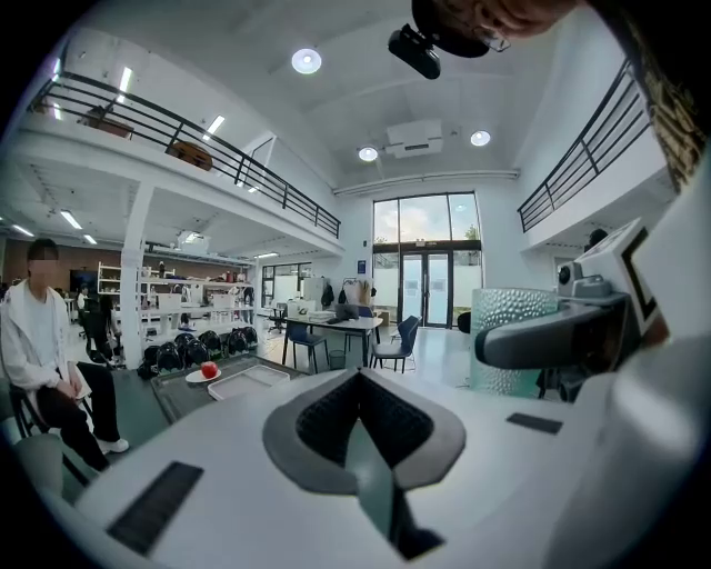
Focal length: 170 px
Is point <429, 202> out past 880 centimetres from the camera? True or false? false
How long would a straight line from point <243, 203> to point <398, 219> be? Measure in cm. Close to 453.1 centimetres.
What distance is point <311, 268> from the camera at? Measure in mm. Roughly 6214 millimetres from the viewpoint.
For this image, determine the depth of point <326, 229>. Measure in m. Its depth is about 5.181 metres.
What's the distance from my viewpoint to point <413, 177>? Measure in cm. Close to 446.3 centimetres.
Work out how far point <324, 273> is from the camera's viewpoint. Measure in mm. Looks like 5939 millimetres.
